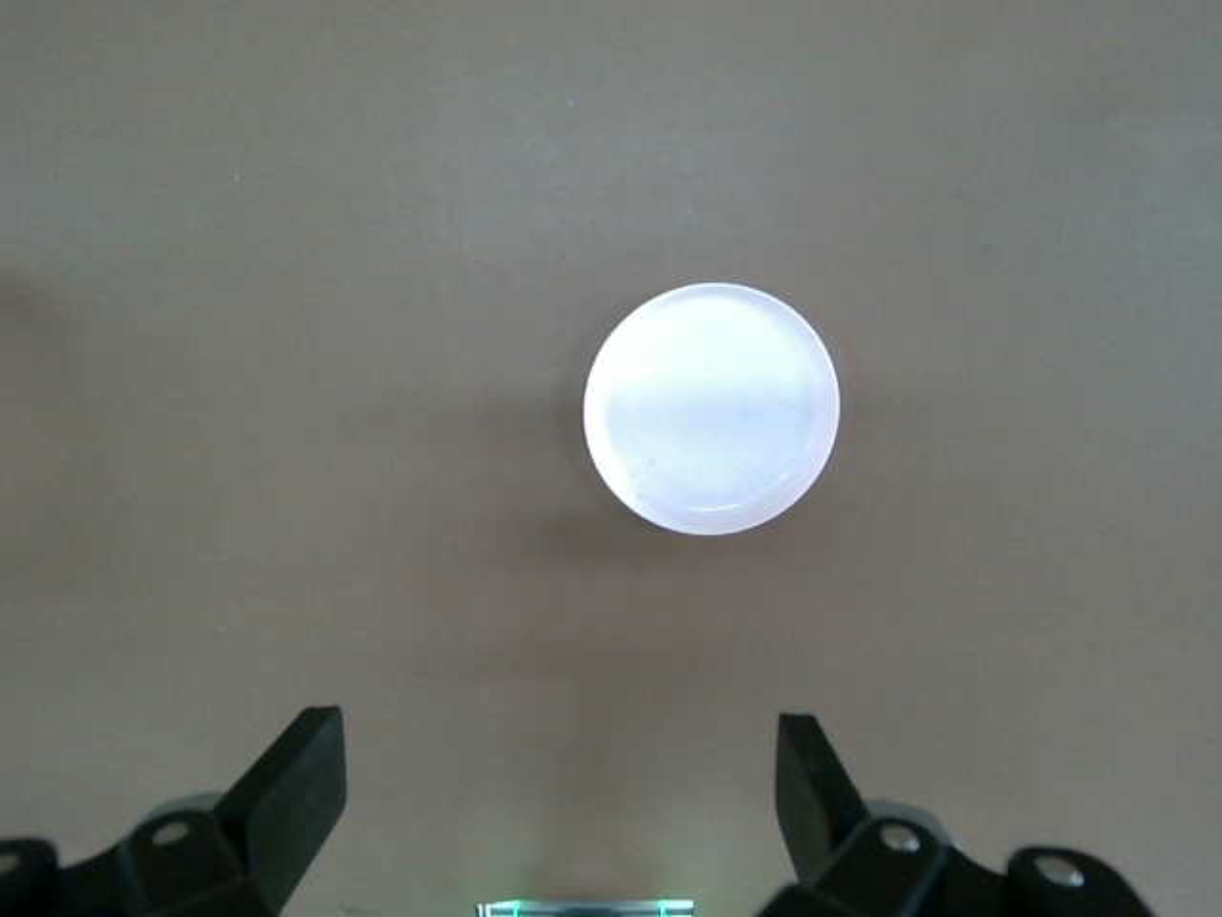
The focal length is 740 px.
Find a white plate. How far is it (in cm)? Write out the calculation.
Pixel: (711, 390)
Edge pixels: (621, 499), (801, 319)
Apparent size = √((801 - 621)² + (499 - 319)²) = 255 px
True size ≈ 18.4 cm
Distance = focal length · true size / apparent size = 740 · 18.4 / 255 = 53.4 cm
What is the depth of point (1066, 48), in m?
0.491
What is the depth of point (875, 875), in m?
0.097
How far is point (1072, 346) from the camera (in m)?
0.538
